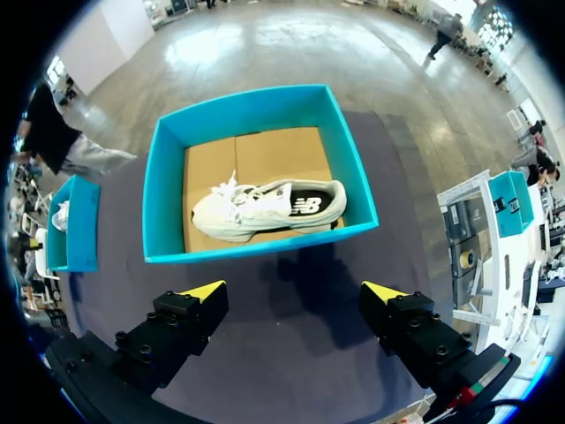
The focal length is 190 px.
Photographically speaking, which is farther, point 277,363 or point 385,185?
point 385,185

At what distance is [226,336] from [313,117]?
1.776 ft

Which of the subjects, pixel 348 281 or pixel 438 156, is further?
pixel 438 156

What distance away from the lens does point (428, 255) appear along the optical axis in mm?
386

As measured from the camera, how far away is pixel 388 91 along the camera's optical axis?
1.549 metres

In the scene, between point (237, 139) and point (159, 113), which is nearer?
point (237, 139)

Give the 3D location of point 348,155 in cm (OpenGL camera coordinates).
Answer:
(9.1, 10.6, -29.6)

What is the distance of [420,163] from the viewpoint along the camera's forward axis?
0.444m

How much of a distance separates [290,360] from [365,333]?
17.8 cm

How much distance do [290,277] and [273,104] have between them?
0.363 m

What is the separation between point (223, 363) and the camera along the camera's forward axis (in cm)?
31.0

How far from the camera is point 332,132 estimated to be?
344 millimetres

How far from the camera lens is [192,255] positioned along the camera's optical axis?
22.9 centimetres

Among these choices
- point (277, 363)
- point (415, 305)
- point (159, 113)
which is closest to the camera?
point (415, 305)

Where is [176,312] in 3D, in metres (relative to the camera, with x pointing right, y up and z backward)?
(-0.054, -0.043, -0.063)

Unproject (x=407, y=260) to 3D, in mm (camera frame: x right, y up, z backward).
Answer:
(271, -103, -381)

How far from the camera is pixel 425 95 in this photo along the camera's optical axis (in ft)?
5.287

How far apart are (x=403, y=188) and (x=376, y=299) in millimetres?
418

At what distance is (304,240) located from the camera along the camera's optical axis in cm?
24.2

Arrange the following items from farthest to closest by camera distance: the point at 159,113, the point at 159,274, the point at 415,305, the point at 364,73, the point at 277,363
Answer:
1. the point at 364,73
2. the point at 159,113
3. the point at 159,274
4. the point at 277,363
5. the point at 415,305

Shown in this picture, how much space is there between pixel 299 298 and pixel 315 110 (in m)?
0.412

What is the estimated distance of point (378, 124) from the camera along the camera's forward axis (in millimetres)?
458

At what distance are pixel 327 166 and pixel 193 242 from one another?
34.8 cm
